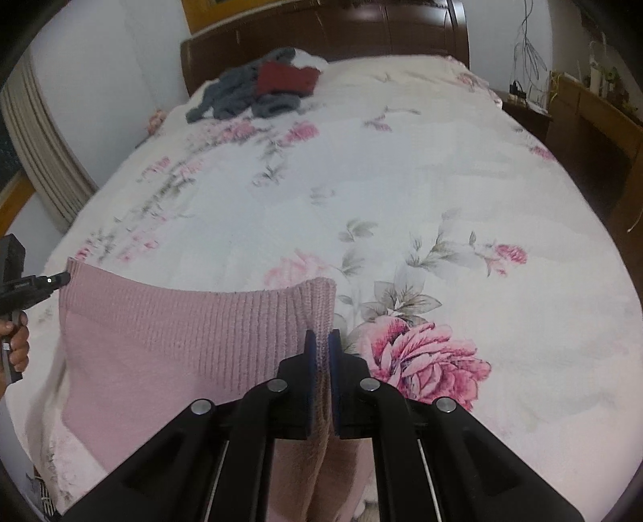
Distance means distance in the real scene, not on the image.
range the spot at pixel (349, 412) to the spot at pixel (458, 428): 4 cm.
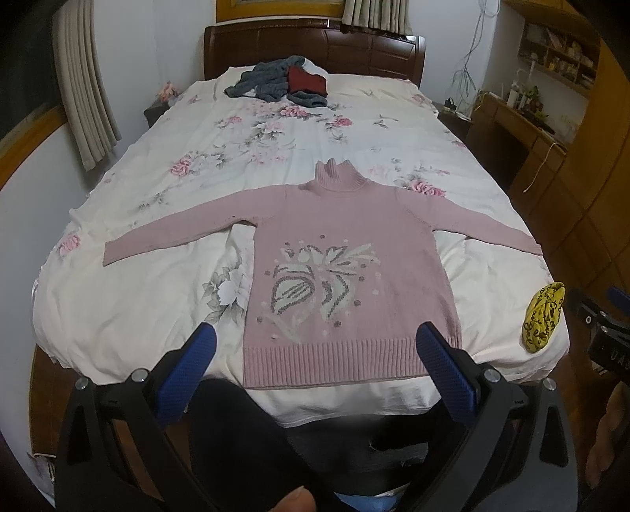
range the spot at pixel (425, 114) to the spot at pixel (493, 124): 99 cm.
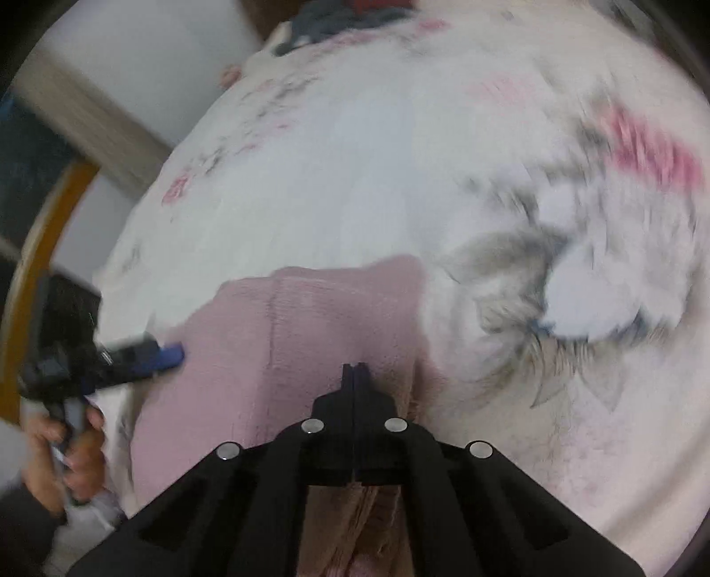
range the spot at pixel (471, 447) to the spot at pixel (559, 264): 12 cm.
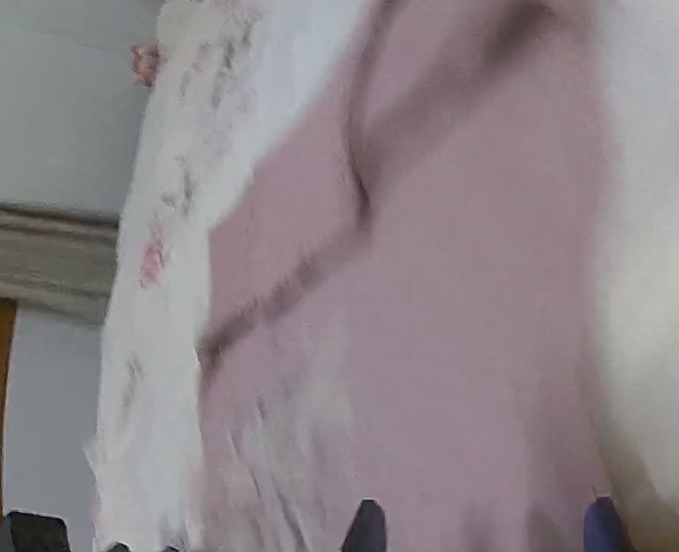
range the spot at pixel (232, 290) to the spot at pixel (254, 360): 10 cm.
